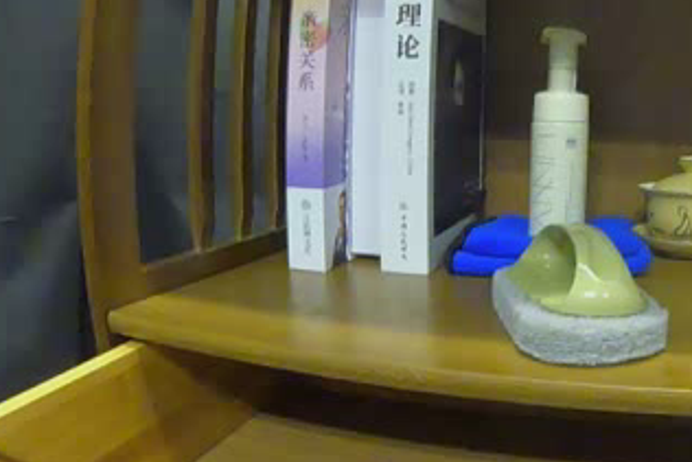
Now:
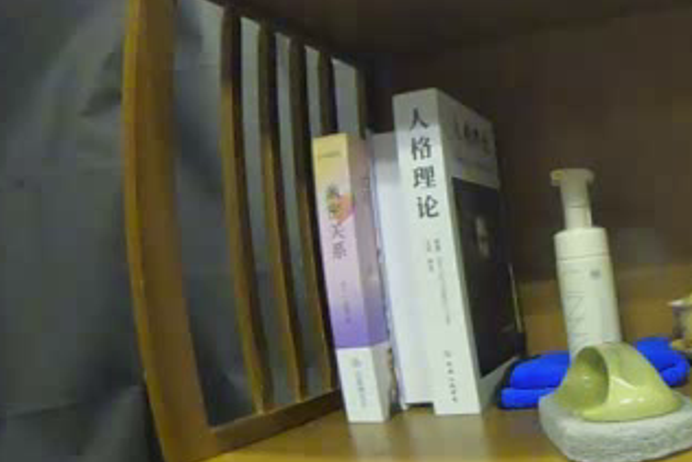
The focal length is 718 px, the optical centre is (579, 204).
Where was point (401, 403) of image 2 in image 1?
[346, 253]
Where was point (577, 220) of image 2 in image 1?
[560, 82]
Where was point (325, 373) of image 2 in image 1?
[271, 210]
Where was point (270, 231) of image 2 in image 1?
[236, 50]
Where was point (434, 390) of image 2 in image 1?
[383, 244]
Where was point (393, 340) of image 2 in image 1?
[348, 184]
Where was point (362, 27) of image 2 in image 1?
out of view
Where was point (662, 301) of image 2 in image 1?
[633, 180]
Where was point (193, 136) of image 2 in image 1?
out of view
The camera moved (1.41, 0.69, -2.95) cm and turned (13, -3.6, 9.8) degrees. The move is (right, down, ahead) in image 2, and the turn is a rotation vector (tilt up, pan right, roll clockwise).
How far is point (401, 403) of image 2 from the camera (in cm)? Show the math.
Same point in image 1: (346, 253)
Lens distortion: too large to triangulate
Depth by eye ≈ 51.3 cm
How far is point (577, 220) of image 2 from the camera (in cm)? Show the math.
Same point in image 1: (560, 82)
Lens distortion: too large to triangulate
Depth by eye ≈ 58.2 cm
